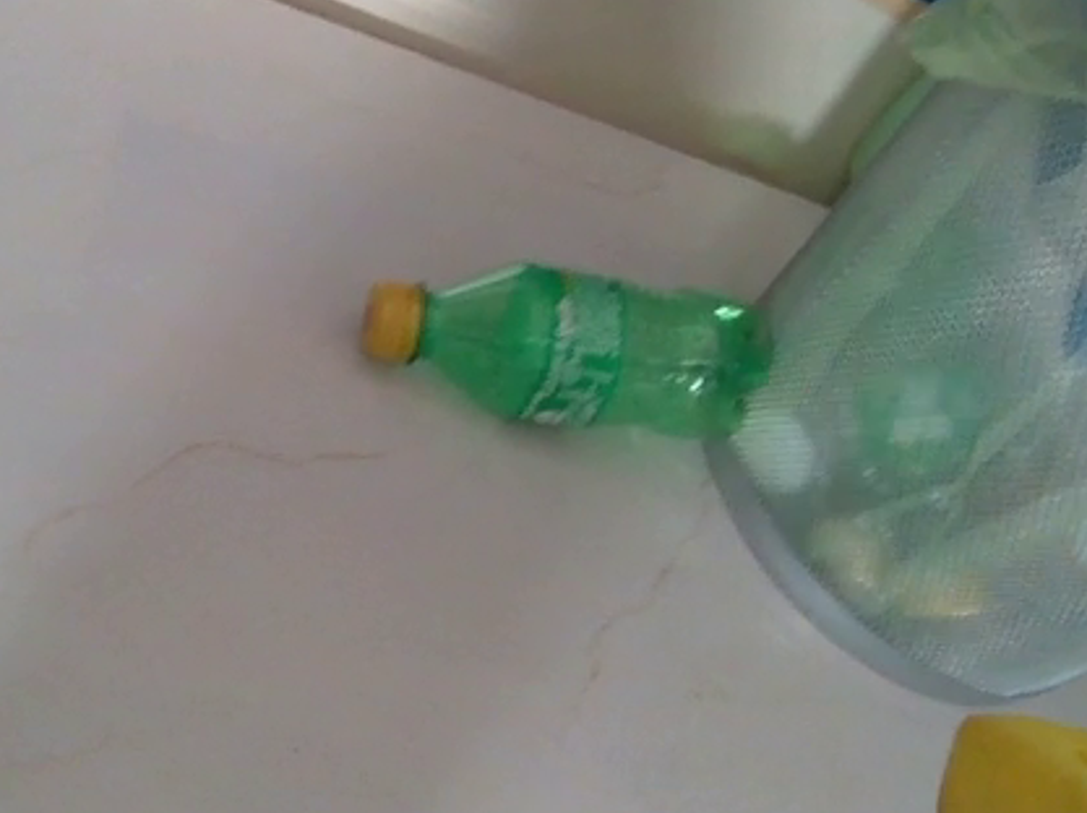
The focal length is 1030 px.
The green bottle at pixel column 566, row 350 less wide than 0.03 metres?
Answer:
nope
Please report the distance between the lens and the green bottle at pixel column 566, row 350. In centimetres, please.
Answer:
37.9 centimetres, roughly.
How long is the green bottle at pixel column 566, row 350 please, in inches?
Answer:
Estimated 6.4 inches.
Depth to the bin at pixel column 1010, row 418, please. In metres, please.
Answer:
Its depth is about 0.338 metres.
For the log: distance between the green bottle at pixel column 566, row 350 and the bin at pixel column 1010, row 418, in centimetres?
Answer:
About 15.0 centimetres.
